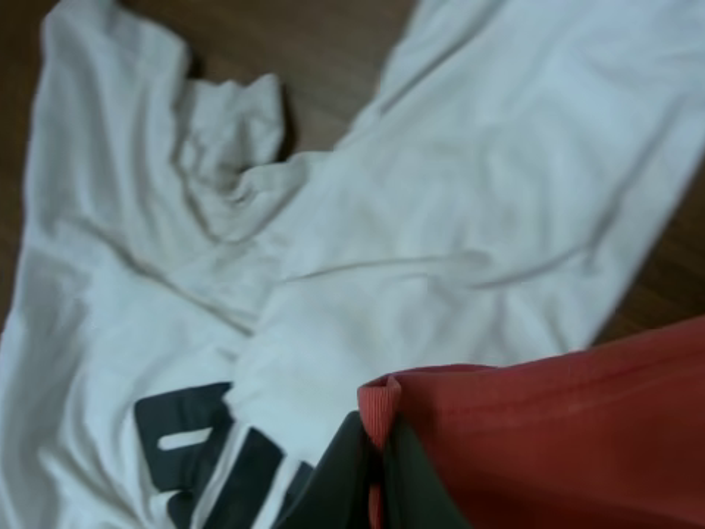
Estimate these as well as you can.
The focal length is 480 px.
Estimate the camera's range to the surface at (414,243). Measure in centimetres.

19.8 cm

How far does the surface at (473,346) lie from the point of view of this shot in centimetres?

19.6 cm

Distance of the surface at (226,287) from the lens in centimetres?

23.1 cm

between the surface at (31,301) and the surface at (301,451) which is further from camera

the surface at (31,301)

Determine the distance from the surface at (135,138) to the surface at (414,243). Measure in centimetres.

14.8 cm

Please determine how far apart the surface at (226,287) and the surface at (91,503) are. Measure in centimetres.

13.8 cm

